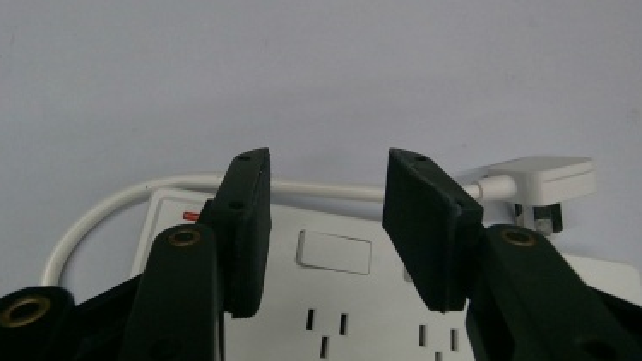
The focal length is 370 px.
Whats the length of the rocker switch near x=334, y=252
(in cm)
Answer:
3.0 centimeters
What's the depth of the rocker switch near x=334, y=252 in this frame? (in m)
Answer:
0.149 meters
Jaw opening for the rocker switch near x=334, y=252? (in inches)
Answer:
0.5 inches
